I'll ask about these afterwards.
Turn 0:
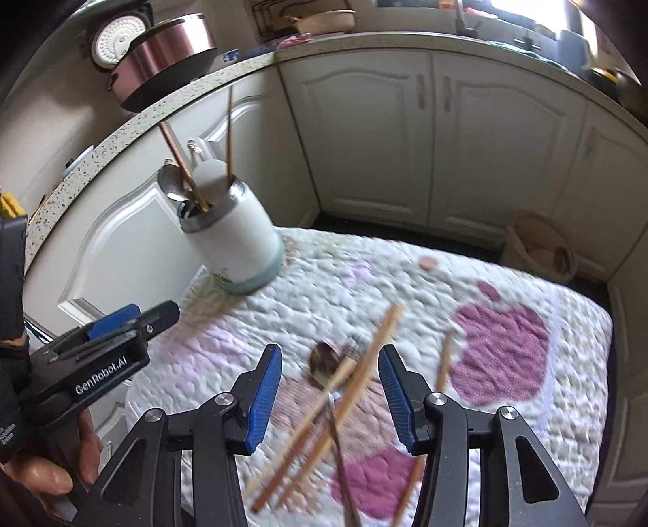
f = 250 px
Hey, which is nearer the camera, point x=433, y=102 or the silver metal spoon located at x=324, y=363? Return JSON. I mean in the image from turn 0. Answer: {"answer": "silver metal spoon located at x=324, y=363"}
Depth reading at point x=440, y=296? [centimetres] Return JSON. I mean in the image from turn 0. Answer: {"answer_cm": 25.1}
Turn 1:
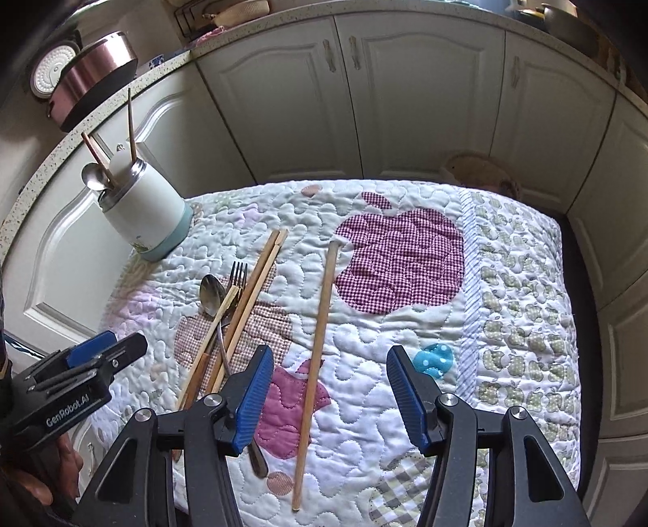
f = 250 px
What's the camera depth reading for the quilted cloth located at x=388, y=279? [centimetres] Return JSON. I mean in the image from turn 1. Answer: {"answer_cm": 21.1}
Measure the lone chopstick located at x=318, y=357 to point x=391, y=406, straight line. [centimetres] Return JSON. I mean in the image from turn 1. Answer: {"answer_cm": 6.9}
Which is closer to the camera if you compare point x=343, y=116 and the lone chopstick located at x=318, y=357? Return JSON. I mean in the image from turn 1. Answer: {"answer": "lone chopstick located at x=318, y=357"}
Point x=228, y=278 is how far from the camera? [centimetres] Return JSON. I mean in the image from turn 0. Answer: {"answer_cm": 28.7}
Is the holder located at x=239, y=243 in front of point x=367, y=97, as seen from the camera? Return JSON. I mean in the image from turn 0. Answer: {"answer": true}
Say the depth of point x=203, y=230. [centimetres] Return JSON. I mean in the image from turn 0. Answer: {"answer_cm": 22.9}
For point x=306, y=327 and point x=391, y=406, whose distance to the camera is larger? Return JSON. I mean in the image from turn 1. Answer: {"answer": "point x=306, y=327"}
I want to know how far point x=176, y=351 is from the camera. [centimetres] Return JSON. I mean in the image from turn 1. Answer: {"answer_cm": 22.1}
